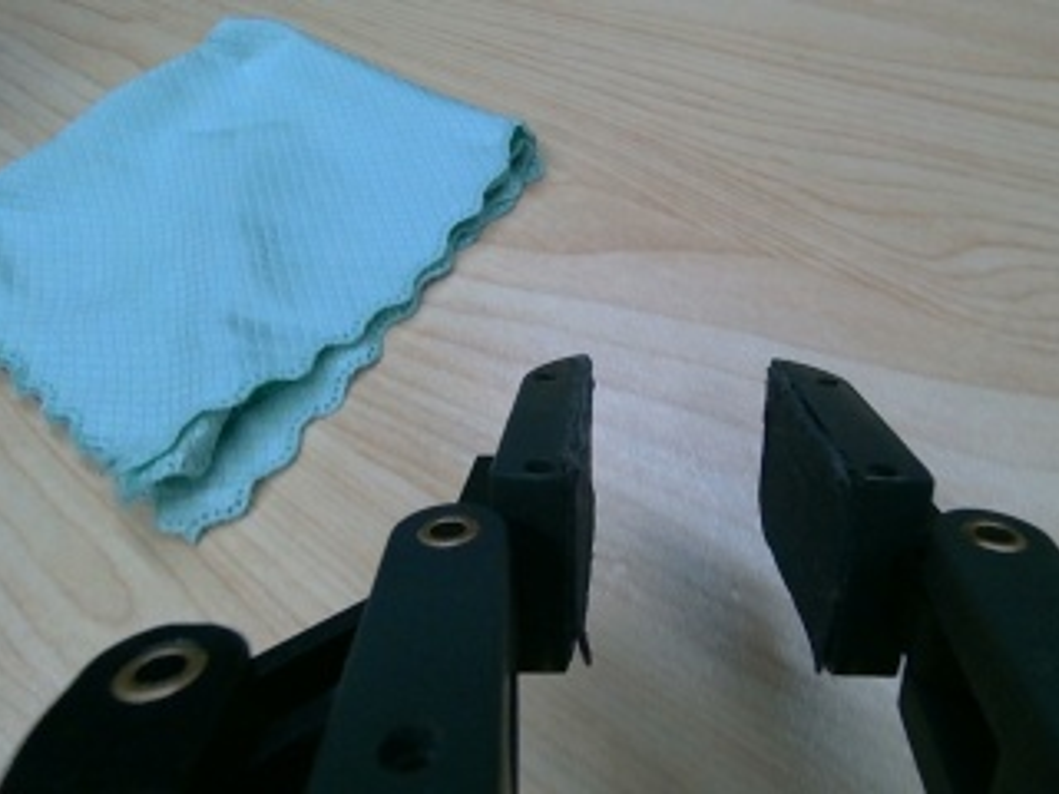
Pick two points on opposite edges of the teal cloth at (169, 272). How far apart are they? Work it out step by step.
Physical size ≈ 12.3 cm
Edge pixels: (45, 408), (362, 62)
Size in pixels = √((362 - 45)² + (408 - 62)²) = 469 px
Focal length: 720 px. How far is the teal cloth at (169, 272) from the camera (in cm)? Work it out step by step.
Distance from the camera = focal length · physical size / size in pixels = 720 · 12.3 / 469 = 18.9 cm
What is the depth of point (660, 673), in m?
0.117
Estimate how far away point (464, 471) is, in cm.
14.1
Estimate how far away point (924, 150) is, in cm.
17.7
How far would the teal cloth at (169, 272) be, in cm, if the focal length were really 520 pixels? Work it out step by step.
Distance from the camera = focal length · physical size / size in pixels = 520 · 12.3 / 469 = 13.6 cm
